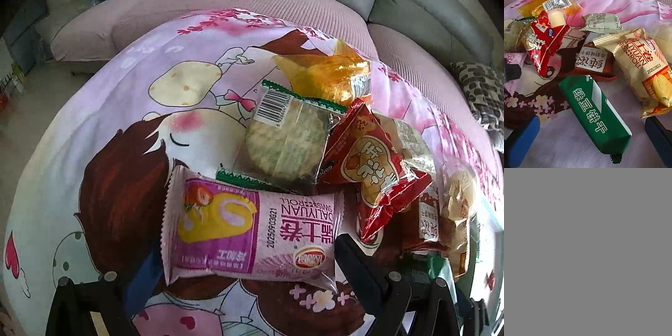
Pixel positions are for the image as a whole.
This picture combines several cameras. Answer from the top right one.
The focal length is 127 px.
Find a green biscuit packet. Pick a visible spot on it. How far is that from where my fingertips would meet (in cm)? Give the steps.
Where the fingertips would meet: pixel (592, 113), depth: about 12.9 cm
Green biscuit packet: pixel (595, 114), depth: about 8.7 cm
Ahead = object depth - fingertip depth = 8.7 - 12.9 = -4.2 cm
Right of the fingertips: about 0.2 cm
Down from the fingertips: about -1.1 cm
Distance = sqrt(ahead^2 + right^2 + down^2) = sqrt((-4.2)^2 + 0.2^2 + (-1.1)^2) = 4.3 cm
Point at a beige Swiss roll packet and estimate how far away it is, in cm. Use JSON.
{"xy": [647, 72], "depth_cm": 9.9}
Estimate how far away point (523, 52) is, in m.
0.161
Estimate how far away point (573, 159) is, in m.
0.102
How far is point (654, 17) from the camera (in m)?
0.210
